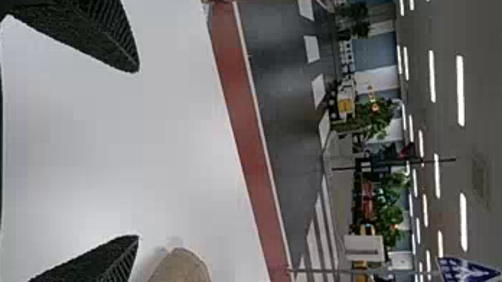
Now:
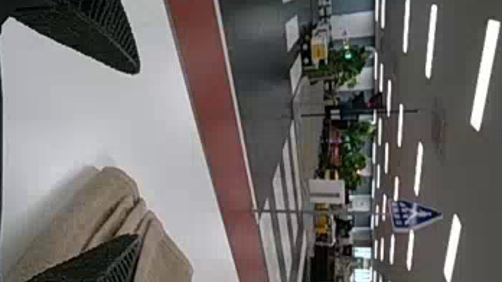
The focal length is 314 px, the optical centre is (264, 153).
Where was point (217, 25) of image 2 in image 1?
[248, 86]
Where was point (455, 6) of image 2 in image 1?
[481, 55]
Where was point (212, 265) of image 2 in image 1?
out of view
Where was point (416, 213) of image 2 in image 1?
[469, 272]
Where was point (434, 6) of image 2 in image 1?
[460, 57]
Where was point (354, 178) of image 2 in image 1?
[392, 233]
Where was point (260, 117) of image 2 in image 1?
[292, 172]
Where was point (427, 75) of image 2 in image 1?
[461, 123]
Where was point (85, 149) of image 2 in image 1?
[149, 207]
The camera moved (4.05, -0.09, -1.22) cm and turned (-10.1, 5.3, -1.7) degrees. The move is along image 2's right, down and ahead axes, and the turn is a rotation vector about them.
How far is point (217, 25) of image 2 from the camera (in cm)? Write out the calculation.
Same point in image 1: (248, 86)
Lens distortion: small
Corrected for the turn = (248, 86) rotated by (10.1, -5.3, 1.7) degrees = (220, 23)
Parallax in x = 220 - 217 = 3 px, too small to triangulate
Depth by eye ≈ 287.3 cm
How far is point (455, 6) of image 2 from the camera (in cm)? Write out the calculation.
Same point in image 1: (481, 55)
Lens distortion: small
Corrected for the turn = (481, 55) rotated by (10.1, -5.3, 1.7) degrees = (457, 4)
Parallax in x = 457 - 455 = 2 px, too small to triangulate
Depth by eye ≈ 455.8 cm
